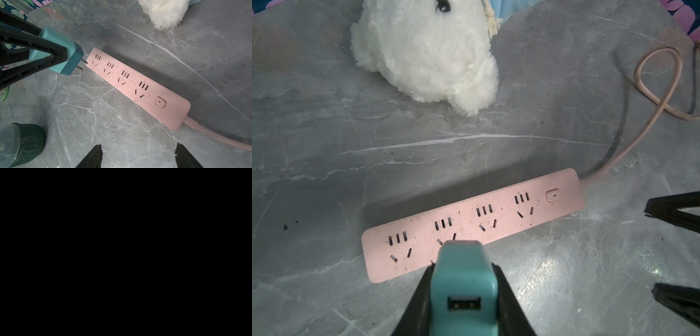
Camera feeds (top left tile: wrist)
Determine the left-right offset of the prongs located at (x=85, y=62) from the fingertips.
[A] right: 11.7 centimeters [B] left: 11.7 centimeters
[B] left: 11.7 centimeters
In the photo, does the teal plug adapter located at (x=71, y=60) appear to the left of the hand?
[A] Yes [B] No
[A] Yes
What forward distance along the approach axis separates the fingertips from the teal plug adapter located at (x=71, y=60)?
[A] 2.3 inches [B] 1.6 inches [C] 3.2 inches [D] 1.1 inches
[C] 3.2 inches
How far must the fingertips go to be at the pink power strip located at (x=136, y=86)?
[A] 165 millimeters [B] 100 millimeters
[B] 100 millimeters
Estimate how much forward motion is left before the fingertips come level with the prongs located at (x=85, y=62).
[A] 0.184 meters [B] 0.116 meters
[A] 0.184 meters
